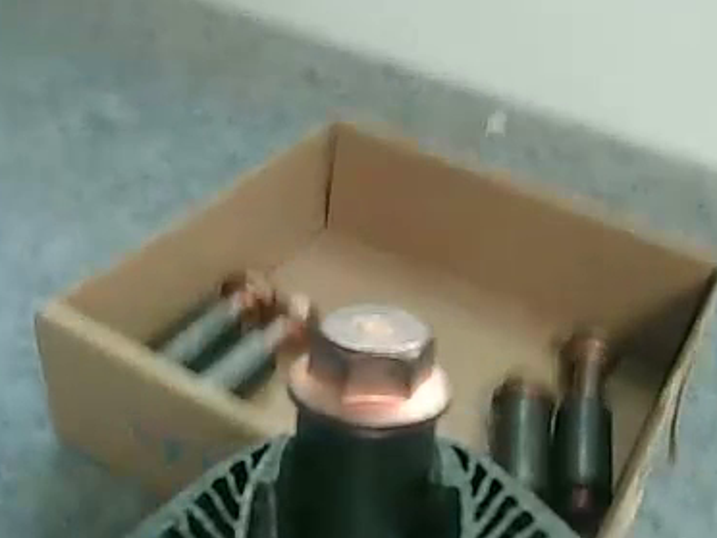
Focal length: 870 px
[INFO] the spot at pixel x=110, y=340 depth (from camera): 0.226 metres
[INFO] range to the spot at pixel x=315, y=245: 0.354 metres
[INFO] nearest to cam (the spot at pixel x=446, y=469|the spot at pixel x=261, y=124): the spot at pixel x=446, y=469
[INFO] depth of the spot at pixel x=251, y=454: 0.119 metres
